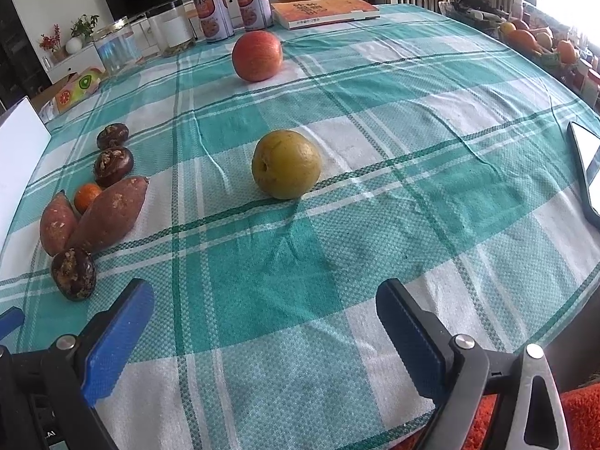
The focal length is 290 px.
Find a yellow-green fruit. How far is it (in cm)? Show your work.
Position in the image: (286, 165)
Edge pixels: (257, 144), (312, 185)
Apparent span = sqrt((312 - 257)^2 + (185 - 144)^2) = 69 px
True span ≈ 4.8 cm
Depth = focal length * true span / apparent span = 290 * 4.8 / 69 = 20.2 cm
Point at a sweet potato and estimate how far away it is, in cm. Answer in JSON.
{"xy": [108, 220], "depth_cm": 19.6}
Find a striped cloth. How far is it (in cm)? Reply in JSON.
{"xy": [265, 371], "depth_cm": 13.2}
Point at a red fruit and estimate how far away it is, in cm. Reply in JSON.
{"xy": [257, 52], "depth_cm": 30.7}
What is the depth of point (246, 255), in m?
0.182
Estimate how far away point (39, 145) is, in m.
0.381
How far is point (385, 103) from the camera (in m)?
0.267
